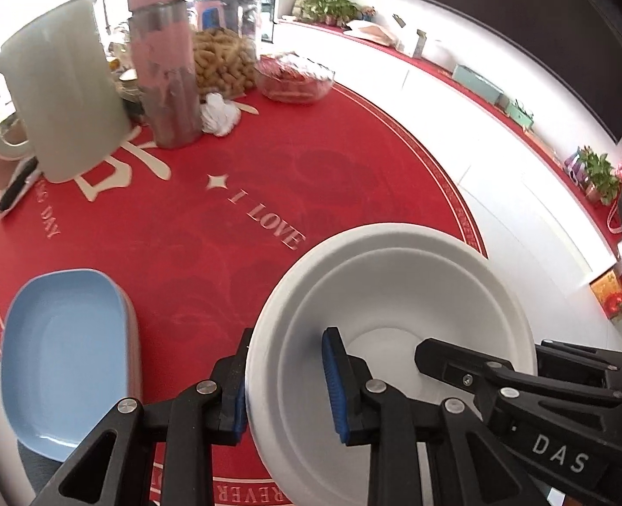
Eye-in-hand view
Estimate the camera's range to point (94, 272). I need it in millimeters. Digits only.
143

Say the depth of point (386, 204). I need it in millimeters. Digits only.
273

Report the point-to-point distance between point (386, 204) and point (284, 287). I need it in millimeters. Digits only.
205

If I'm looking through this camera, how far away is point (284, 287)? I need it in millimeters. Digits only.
100

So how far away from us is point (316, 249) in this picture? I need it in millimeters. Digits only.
114

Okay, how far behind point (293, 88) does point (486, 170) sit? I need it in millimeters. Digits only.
854

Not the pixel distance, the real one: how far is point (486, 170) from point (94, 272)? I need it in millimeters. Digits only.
1602

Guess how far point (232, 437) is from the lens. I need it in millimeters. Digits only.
61

